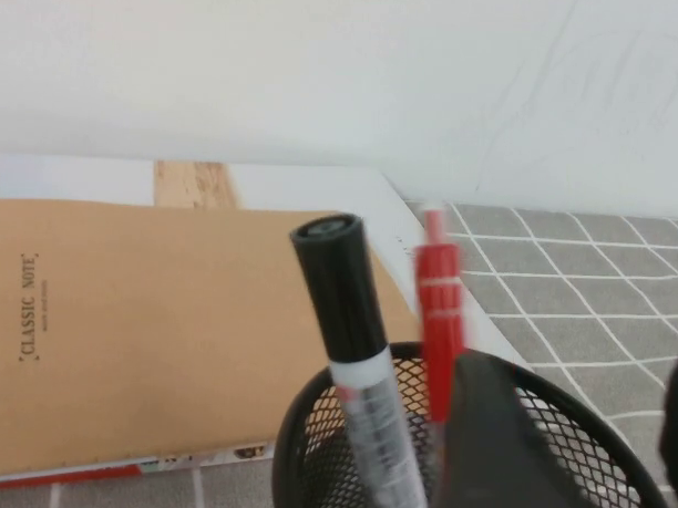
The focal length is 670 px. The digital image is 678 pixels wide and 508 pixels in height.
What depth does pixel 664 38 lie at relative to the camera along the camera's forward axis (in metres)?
0.45

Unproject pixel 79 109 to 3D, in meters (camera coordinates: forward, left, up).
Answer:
(0.387, 0.149, 0.083)

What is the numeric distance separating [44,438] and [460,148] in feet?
1.08

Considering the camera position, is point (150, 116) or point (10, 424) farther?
point (150, 116)

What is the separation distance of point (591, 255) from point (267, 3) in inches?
11.34

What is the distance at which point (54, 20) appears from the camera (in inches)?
13.96

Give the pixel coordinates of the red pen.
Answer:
(438,308)

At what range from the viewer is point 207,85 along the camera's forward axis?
15.52 inches

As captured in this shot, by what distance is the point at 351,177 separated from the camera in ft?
1.49

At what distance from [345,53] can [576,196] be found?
22.4 centimetres

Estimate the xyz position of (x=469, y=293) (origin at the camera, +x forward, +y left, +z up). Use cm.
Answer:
(41.6, -8.0, -2.5)

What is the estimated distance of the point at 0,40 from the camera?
35.4cm

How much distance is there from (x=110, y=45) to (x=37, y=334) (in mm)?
179

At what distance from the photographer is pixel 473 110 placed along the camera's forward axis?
1.465ft

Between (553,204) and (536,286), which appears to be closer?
(536,286)

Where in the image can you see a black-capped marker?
(352, 341)

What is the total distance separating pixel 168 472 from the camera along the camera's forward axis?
0.840 feet

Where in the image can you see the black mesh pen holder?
(557, 424)

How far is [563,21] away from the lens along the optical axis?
42.2 centimetres

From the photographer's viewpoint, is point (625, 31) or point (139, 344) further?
point (625, 31)
